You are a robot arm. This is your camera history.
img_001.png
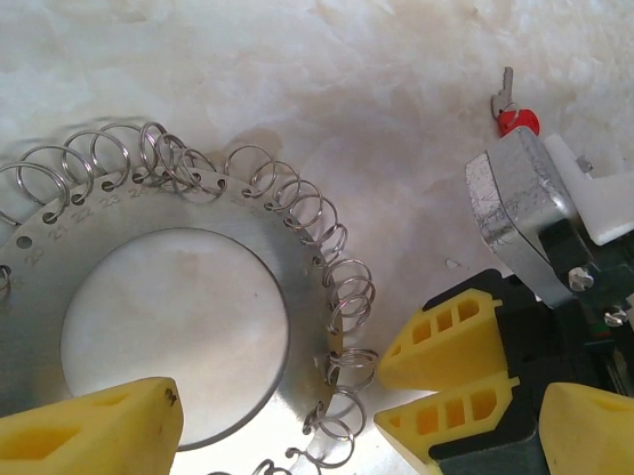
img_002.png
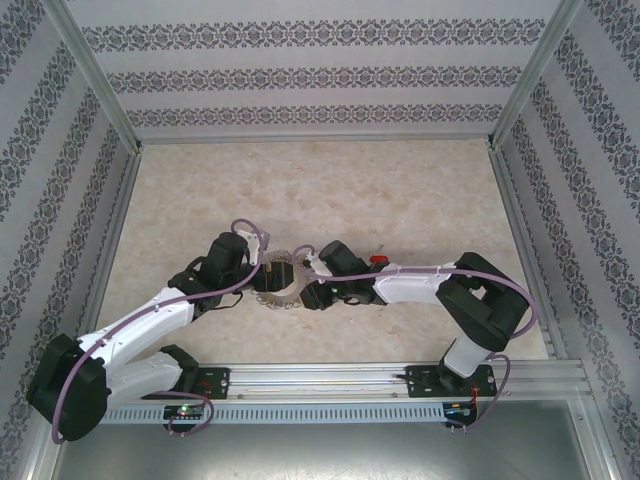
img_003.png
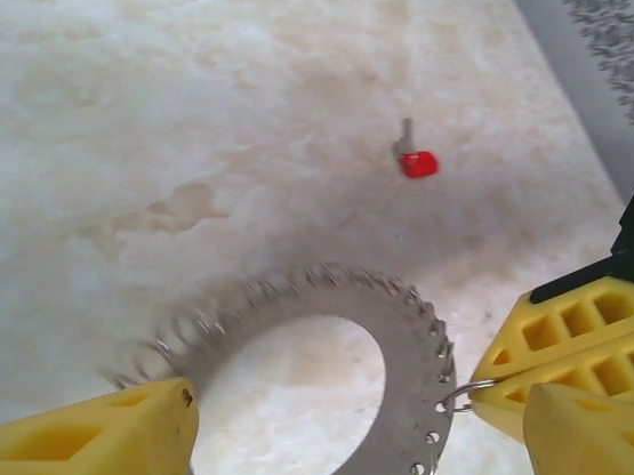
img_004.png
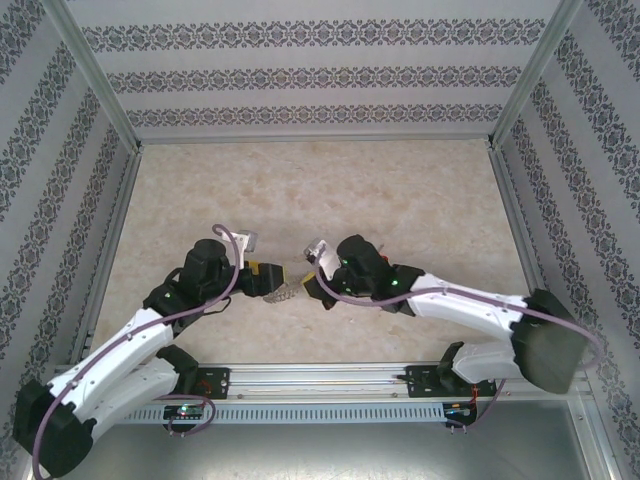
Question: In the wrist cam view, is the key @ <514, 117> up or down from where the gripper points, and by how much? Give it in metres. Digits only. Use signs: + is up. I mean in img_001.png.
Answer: 0.011

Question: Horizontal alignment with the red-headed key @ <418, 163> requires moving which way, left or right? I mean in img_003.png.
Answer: right

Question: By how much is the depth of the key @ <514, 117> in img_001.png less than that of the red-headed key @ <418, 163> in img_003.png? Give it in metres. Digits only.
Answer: 0.066

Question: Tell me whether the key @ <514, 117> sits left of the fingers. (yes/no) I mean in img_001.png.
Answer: No

